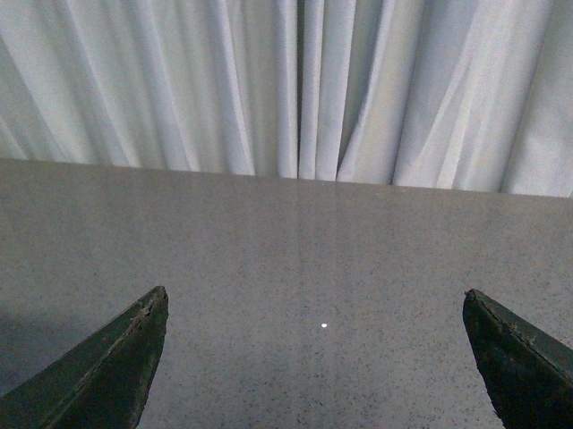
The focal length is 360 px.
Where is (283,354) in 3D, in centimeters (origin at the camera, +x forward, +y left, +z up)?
(35.1, 0.3, -13.4)

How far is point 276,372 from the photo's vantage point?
1.094 ft

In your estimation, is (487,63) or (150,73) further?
(150,73)

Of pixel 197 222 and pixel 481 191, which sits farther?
pixel 481 191

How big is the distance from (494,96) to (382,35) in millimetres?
198

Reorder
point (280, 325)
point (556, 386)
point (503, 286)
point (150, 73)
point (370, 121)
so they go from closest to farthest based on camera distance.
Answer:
1. point (556, 386)
2. point (280, 325)
3. point (503, 286)
4. point (370, 121)
5. point (150, 73)

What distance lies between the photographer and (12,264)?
1.592ft

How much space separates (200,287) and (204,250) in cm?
7.6

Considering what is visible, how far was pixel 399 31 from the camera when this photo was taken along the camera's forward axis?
1.680 ft

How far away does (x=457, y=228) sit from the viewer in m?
0.53

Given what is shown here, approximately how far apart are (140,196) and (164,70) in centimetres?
22.8

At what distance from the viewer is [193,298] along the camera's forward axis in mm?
421

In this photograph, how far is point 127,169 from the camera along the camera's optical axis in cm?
75.3

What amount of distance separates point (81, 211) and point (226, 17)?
398 millimetres

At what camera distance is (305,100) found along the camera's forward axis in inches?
23.29

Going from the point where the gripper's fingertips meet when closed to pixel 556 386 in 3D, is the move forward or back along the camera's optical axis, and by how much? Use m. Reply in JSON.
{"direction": "back", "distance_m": 0.032}

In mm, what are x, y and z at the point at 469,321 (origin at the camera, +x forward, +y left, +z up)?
(96, -50, -28)

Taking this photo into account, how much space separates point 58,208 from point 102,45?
0.30 meters

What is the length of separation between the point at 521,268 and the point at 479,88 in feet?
0.88

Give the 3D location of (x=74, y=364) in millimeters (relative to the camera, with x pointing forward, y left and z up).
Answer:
(68, 41, -28)

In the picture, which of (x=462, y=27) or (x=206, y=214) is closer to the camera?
(x=462, y=27)

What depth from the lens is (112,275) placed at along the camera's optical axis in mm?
460

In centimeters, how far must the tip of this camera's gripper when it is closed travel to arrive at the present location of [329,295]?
32.7

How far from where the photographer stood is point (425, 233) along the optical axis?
1.699 feet

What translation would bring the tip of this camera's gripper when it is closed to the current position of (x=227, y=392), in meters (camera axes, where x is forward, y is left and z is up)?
(0.217, 0.061, -0.134)

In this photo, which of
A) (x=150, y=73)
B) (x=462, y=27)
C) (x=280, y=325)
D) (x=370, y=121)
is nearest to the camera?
(x=280, y=325)

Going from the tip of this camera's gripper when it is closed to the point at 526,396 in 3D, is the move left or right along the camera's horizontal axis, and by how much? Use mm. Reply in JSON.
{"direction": "right", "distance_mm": 44}
